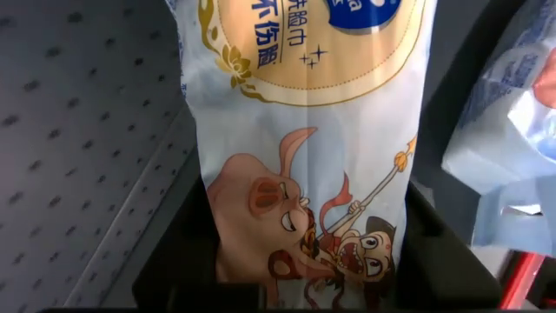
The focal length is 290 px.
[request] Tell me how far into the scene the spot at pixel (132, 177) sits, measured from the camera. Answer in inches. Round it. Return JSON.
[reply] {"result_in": 10}
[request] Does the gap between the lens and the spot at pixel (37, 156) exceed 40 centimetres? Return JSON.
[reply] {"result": false}
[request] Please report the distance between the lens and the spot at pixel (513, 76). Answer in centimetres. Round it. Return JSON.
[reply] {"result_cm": 15}
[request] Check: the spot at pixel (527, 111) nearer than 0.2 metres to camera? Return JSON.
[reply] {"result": true}
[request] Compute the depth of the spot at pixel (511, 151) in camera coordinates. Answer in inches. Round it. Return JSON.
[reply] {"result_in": 6}
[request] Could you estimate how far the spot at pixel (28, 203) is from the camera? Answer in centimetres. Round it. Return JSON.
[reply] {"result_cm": 20}
